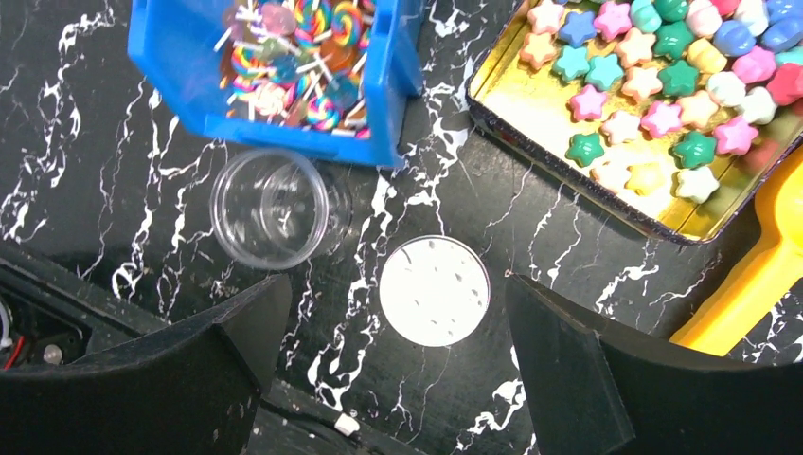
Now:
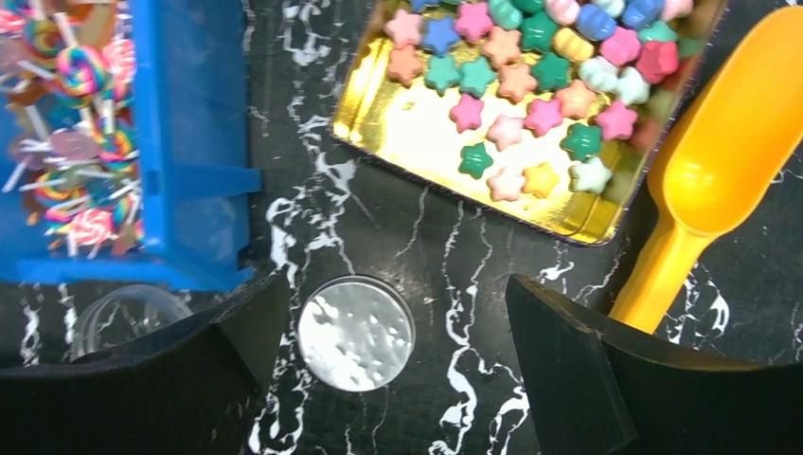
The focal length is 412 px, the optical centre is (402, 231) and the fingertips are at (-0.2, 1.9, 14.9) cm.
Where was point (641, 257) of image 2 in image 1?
[733, 273]
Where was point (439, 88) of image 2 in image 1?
[567, 76]
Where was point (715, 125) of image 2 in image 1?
out of view
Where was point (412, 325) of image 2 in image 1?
[489, 293]
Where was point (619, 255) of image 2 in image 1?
[707, 269]
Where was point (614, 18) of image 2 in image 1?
[754, 37]
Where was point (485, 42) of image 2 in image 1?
[620, 41]
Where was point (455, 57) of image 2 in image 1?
[589, 50]
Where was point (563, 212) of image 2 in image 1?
[662, 212]
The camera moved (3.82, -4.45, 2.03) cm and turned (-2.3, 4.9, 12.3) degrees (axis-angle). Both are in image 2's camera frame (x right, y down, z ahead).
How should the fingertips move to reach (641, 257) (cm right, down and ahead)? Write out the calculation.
In image 1: (733, 273)
Lens distortion: small
Without the rotation = (733, 273) rotated by (2.3, -4.9, -12.3) degrees = (678, 191)
Parallax in y = 191 - 257 = -66 px
Pixels from centre = 191 - 231 = -40 px
Depth = (focal length · move down - pixels from centre · move ahead) / parallax = (412 · (-4.45) - (-40) · 2.03) / (-66) = (-1833.4 - (-81.2)) / (-66) = -1752.2 / (-66) = 26.5 cm
Right of the camera ≈ 15.6 cm
Down from the camera ≈ 1.7 cm
Offset = (right, down, depth) - fingertips = (15.6, 1.7, 26.5) - (-0.2, 1.9, 14.9) = (15.8, -0.2, 11.6) cm
Between the fingers? no
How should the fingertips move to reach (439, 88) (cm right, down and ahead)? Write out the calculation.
In image 1: (567, 76)
Lens distortion: small
Without the rotation = (567, 76) rotated by (2.3, -4.9, -12.3) degrees = (492, 34)
Parallax in y = 34 - 88 = -54 px
Pixels from centre = 34 - 231 = -197 px
Depth = (focal length · move down - pixels from centre · move ahead) / parallax = (412 · (-4.45) - (-197) · 2.03) / (-54) = (-1833.4 - (-399.91)) / (-54) = -1433.49 / (-54) = 26.5 cm
Right of the camera = (x - centre x) · depth / focal length = (439 - 402) · 26.5 / 412 = 2.4 cm
Down from the camera = (y - centre y) · depth / focal length = (88 - 231) · 26.5 / 412 = -9.2 cm
Offset = (right, down, depth) - fingertips = (2.4, -9.2, 26.5) - (-0.2, 1.9, 14.9) = (2.6, -11.1, 11.6) cm
Between the fingers? no
